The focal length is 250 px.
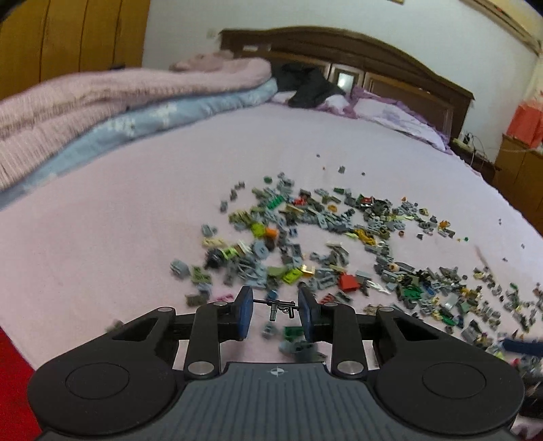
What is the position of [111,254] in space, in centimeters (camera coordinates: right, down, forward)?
(-15.4, 2.2, 19.6)

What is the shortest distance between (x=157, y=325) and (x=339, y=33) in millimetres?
2138

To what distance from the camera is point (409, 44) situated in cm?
139.0

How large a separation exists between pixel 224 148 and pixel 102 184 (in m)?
0.256

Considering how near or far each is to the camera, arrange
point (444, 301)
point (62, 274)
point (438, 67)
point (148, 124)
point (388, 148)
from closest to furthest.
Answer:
point (62, 274)
point (444, 301)
point (148, 124)
point (388, 148)
point (438, 67)

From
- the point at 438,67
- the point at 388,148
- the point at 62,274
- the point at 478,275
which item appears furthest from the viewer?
the point at 438,67

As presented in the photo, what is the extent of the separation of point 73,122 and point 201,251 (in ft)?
1.336

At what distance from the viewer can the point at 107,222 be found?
0.760ft

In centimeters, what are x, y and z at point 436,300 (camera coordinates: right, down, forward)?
(16.0, 7.0, 21.5)

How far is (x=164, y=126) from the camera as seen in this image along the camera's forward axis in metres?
0.573

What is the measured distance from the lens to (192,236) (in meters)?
0.238

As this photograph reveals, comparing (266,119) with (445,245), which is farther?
(266,119)

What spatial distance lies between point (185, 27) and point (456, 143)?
2515 millimetres

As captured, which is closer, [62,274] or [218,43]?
[62,274]

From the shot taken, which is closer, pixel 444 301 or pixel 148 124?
pixel 444 301

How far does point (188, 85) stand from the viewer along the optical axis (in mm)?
673

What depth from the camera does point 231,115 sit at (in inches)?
33.28

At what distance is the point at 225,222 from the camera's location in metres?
0.264

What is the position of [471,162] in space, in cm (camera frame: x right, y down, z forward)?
(137.0, -48.8, 137.2)

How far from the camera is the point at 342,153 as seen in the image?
59.7cm

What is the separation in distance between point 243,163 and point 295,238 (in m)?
0.216

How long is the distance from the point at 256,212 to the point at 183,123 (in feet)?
1.729

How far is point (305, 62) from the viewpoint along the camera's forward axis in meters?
1.634
